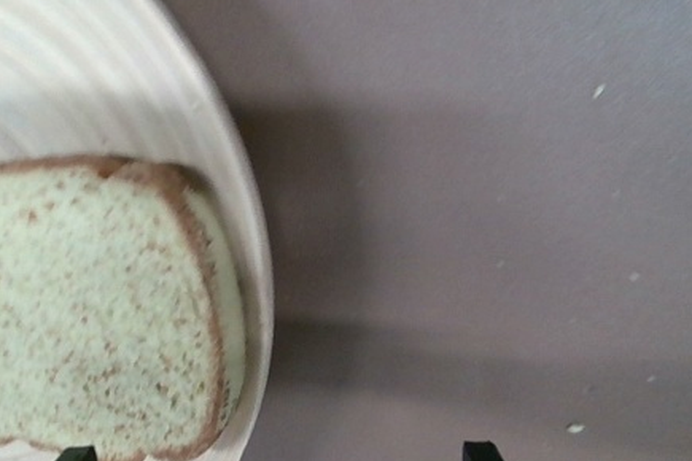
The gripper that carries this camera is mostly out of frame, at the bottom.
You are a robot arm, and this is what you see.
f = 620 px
gripper lateral delta to the bread seen at (64, 302): 0.08 meters to the left
the bread seen at (64, 302) height off gripper centerline, wrist view: 0.03 meters up
forward gap from fingertips along the approach axis to the bread seen at (64, 302): 0.05 meters
